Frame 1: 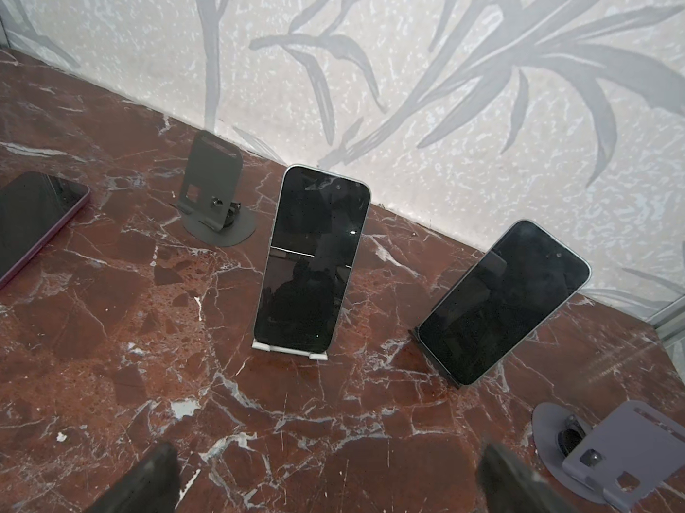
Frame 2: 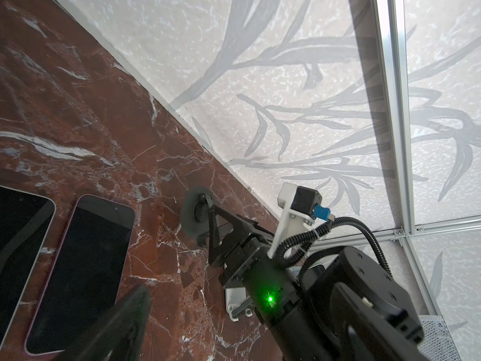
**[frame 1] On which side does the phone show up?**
right

